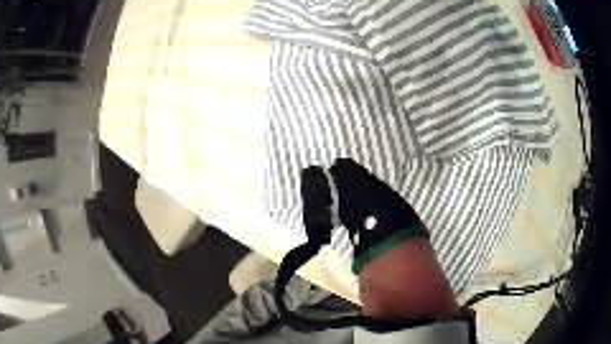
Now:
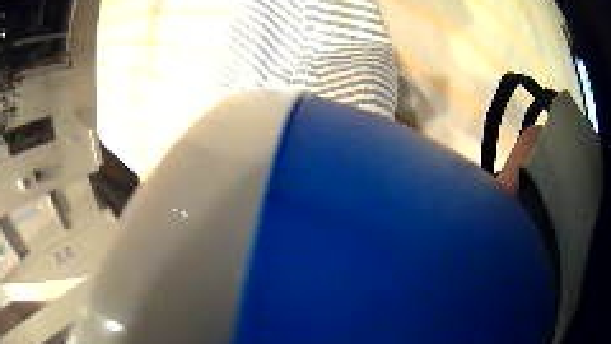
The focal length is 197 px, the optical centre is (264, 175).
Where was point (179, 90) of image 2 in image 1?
[204, 49]
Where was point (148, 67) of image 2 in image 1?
[172, 38]
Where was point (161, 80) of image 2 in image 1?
[184, 45]
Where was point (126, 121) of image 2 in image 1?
[133, 103]
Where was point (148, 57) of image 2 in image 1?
[174, 28]
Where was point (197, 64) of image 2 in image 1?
[229, 20]
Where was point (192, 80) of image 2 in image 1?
[221, 35]
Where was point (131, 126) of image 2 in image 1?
[138, 107]
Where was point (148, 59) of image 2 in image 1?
[173, 30]
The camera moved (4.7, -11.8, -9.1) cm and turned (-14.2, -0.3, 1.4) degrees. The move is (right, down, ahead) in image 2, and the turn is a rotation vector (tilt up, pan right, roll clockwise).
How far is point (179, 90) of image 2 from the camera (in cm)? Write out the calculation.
Same point in image 1: (204, 49)
Lens distortion: too large to triangulate
Depth ≈ 31.5 cm
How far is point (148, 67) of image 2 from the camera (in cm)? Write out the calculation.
Same point in image 1: (172, 38)
Lens distortion: too large to triangulate
Depth ≈ 33.4 cm
